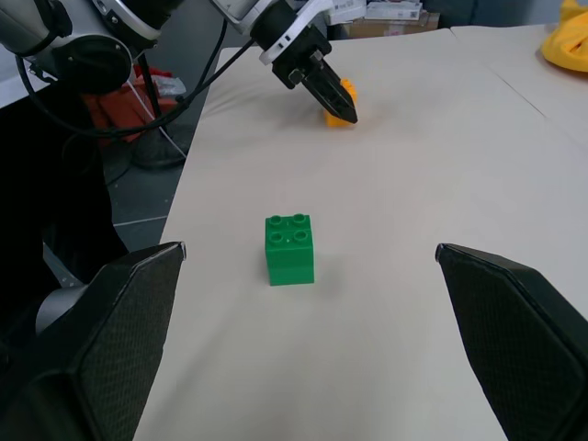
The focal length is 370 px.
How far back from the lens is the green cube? 22.0 centimetres
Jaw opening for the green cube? 2.8 centimetres
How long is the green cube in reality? 4.5 centimetres
